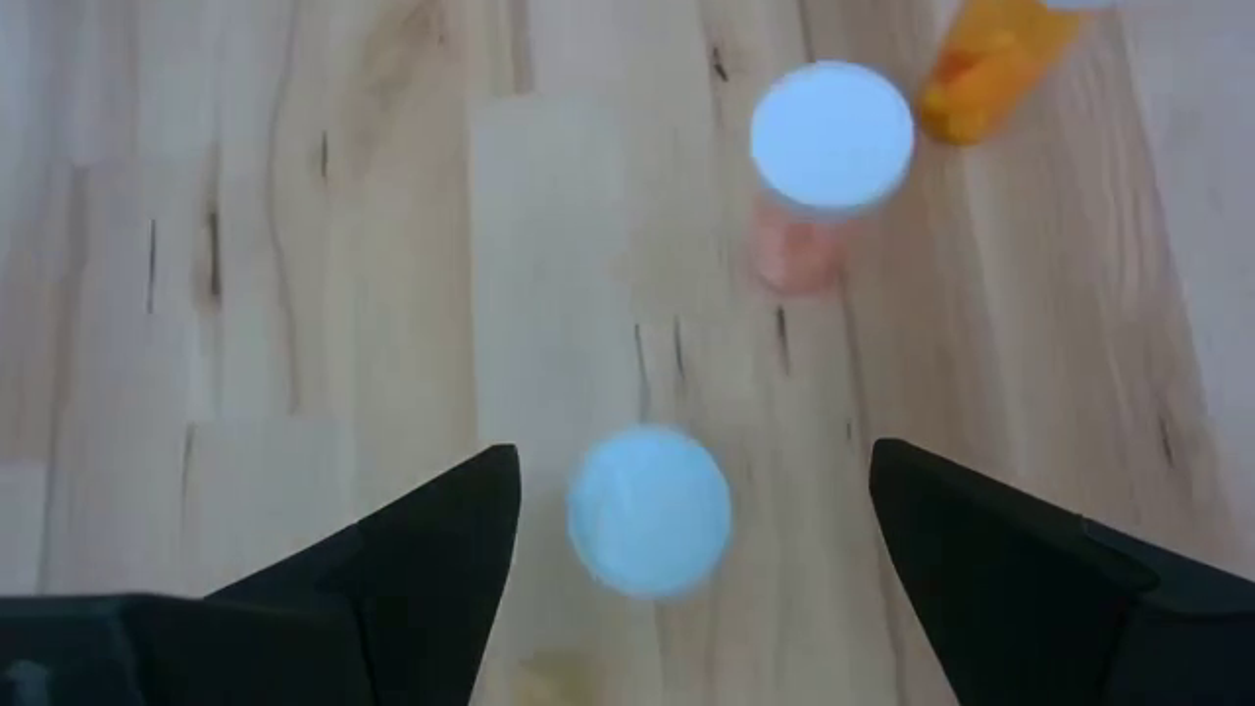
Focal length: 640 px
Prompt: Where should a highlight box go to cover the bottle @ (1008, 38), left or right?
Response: right

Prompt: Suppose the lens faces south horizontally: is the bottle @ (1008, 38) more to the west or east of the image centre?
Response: west

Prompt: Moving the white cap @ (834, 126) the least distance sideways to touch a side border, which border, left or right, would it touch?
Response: right

